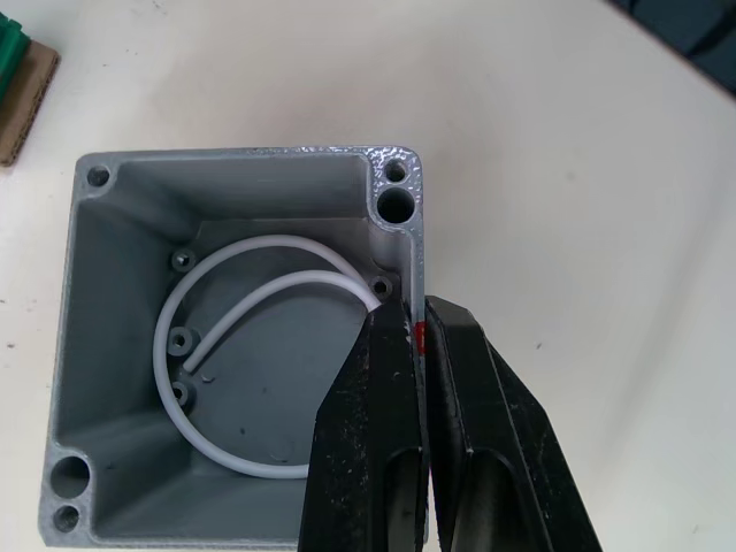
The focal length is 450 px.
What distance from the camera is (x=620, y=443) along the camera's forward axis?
12.3 centimetres

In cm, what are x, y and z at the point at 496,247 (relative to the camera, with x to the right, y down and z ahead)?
(3.7, -0.8, 13.3)

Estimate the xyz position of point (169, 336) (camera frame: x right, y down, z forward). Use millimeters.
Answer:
(-51, 16, 116)

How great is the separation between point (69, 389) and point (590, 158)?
0.149 metres

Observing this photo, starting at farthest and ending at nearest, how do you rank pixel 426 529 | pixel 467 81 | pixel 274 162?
pixel 467 81, pixel 274 162, pixel 426 529

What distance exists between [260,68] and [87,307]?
0.312 ft

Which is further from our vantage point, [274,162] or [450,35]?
[450,35]

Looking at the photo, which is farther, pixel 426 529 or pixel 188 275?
pixel 188 275

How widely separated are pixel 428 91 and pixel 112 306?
11.0cm

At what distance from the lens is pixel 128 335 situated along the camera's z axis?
104 mm

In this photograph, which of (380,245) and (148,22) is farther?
(148,22)

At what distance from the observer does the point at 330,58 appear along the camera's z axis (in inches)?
5.80

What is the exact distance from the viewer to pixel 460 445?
60 mm

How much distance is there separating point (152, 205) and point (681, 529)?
15.7 centimetres

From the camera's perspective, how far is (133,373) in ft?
0.346

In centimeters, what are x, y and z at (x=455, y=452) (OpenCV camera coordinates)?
(1.2, 2.4, 6.2)

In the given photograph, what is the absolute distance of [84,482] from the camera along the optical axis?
0.287 ft

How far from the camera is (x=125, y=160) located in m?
0.089

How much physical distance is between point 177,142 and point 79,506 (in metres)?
0.106

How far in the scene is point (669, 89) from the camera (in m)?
0.141

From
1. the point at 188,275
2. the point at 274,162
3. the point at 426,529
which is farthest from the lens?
the point at 188,275

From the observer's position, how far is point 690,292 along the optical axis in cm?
13.0

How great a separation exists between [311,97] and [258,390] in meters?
0.092
